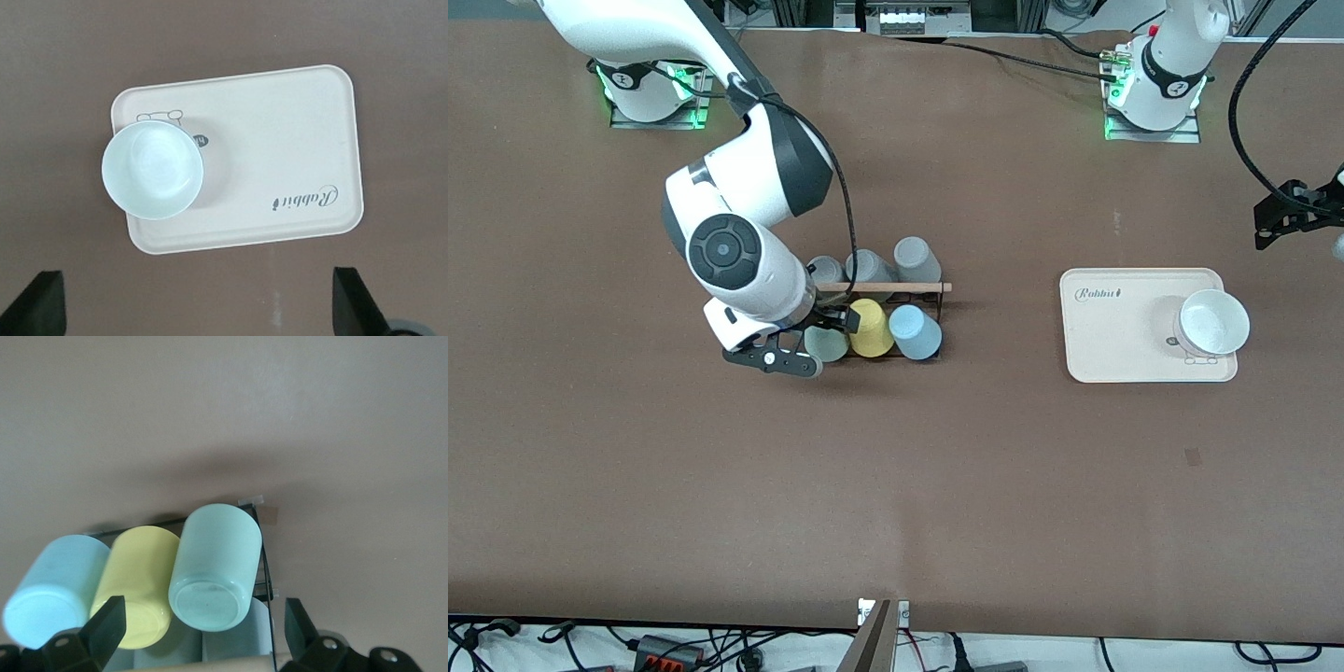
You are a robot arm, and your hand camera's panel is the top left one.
Straight-line range from the fingertips to the tray @ <296, 136>: 0.427 meters.
